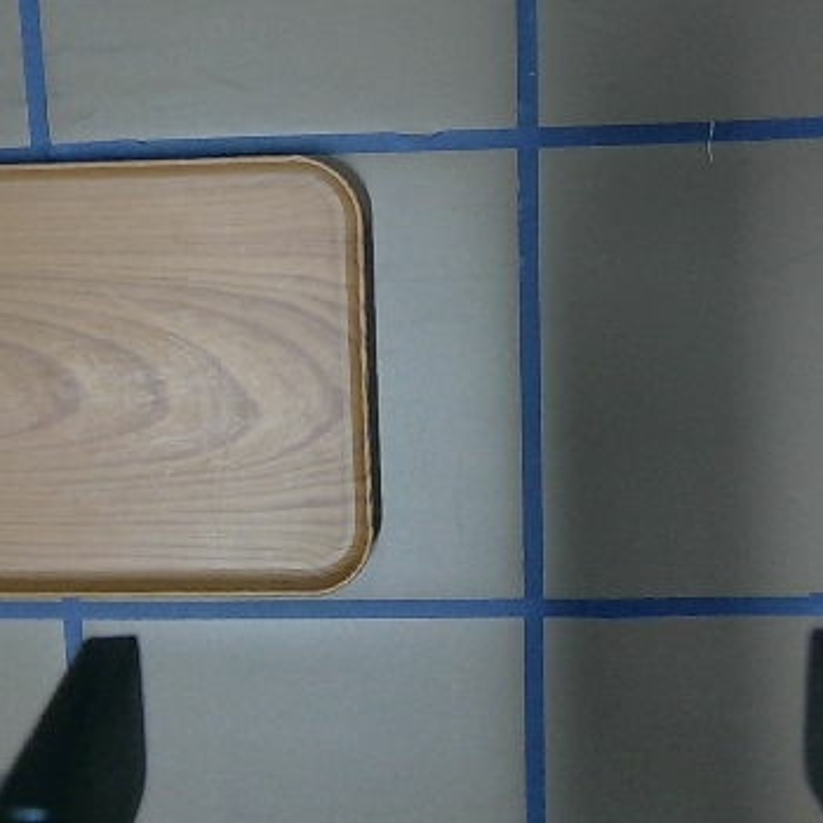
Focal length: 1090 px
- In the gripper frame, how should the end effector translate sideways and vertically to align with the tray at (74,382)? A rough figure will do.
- left 17 centimeters, then down 4 centimeters
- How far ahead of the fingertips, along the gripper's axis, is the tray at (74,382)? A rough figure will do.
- about 39 centimeters
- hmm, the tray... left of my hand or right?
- left
